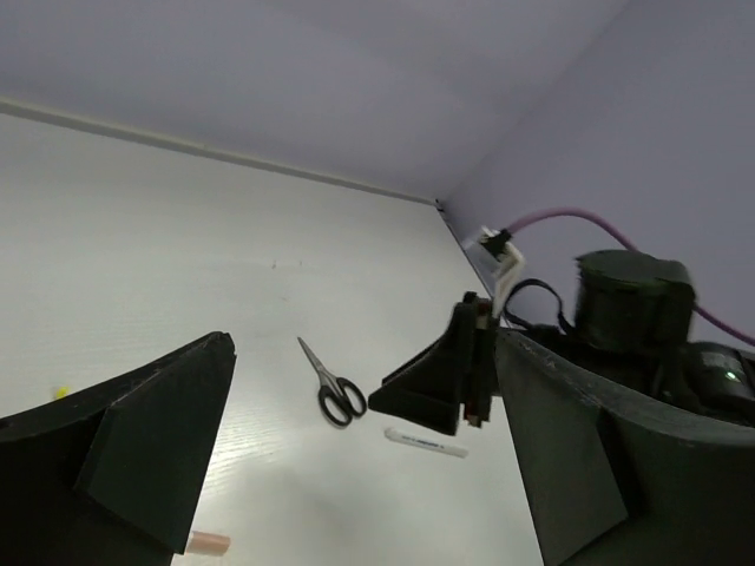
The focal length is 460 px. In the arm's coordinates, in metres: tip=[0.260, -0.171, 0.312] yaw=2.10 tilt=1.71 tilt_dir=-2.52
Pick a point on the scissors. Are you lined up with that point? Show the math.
Scissors: pixel (336, 389)
Where the gripper would land if lowered straight down: below the picture
Offset right in the picture: about 0.144 m
Offset up in the picture: about 0.219 m
Picture right, in the arm's axes = (cos(yaw), sin(yaw)) = (cos(2.10), sin(2.10)) = (-0.505, 0.863)
Picture up, in the arm's axes = (-sin(yaw), cos(yaw)) = (-0.863, -0.505)
Move = offset right * picture right + offset up * picture up = 0.144 * (-0.505, 0.863) + 0.219 * (-0.863, -0.505) = (-0.262, 0.014) m
Goal = tip + move = (0.260, -0.171) + (-0.262, 0.014) = (-0.002, -0.157) m
Length of the move = sqrt((-0.262)^2 + 0.014^2) = 0.262 m
Lined up (within 0.02 m)? 0.262 >= 0.02, so no
